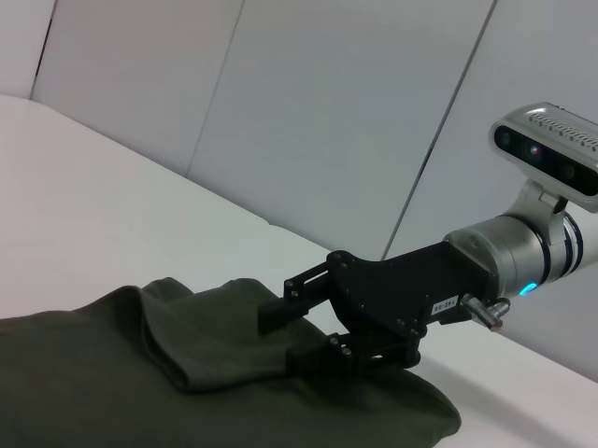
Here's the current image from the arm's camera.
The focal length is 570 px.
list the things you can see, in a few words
robot arm, gripper, camera, dark green cloth, white table, pale wall panels

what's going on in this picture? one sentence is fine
a robot arm with a black gripper and a camera mounted on it is reaching over a dark green cloth on a white surface.

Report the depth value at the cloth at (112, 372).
36.2cm.

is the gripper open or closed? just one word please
open

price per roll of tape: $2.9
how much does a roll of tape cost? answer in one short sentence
a roll of tape costs $2.9.

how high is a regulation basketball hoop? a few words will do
10 feet, about 3.05 meters

